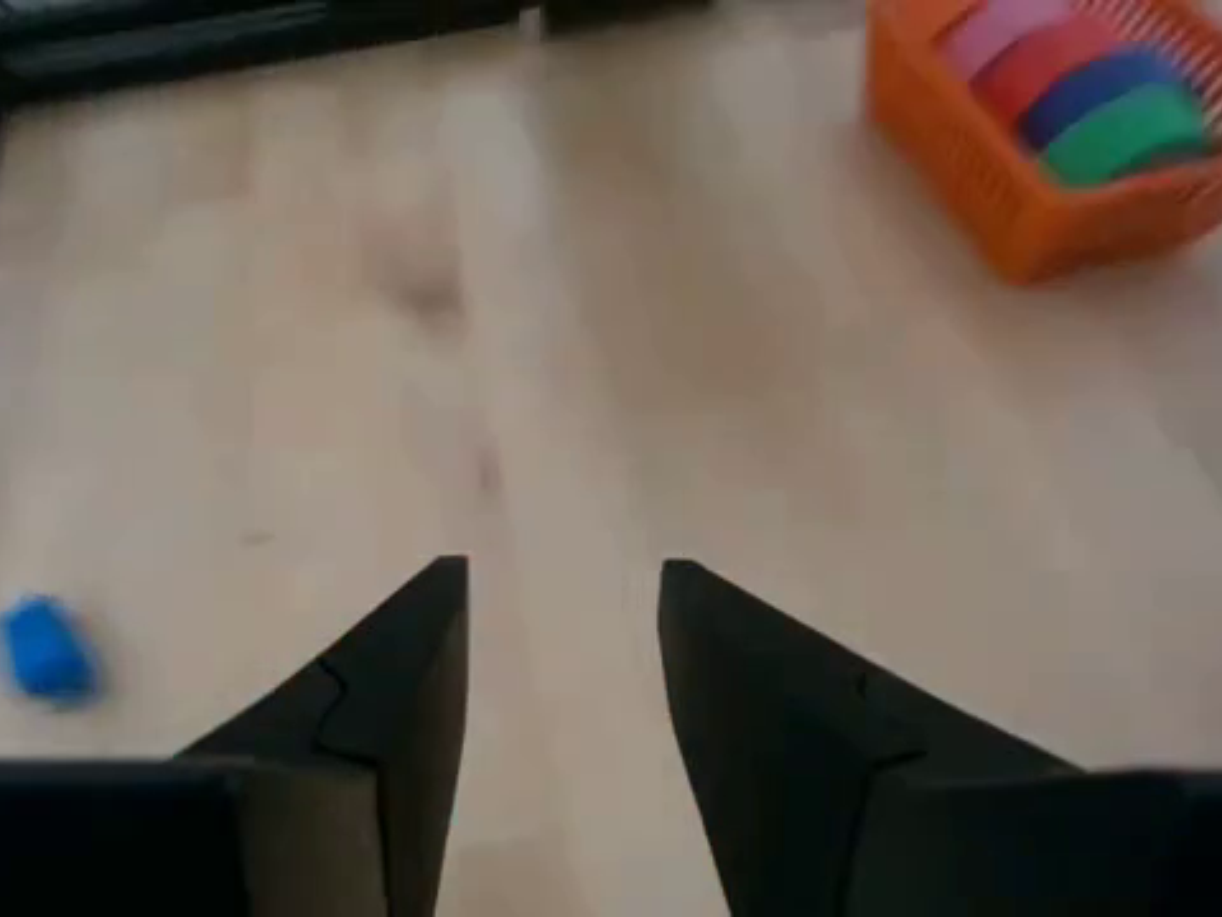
Distance between the blue stapler @ (44, 648) and the tape rolls @ (1073, 90) please
A rough figure will do. Around 408 mm.
Where along the depth axis is the tape rolls, counting from the camera? A rough figure will do. Around 301 mm.
Length of the blue stapler? A rough figure will do. Around 39 mm.
Depth to the blue stapler, please. A rough figure will do. Around 260 mm.
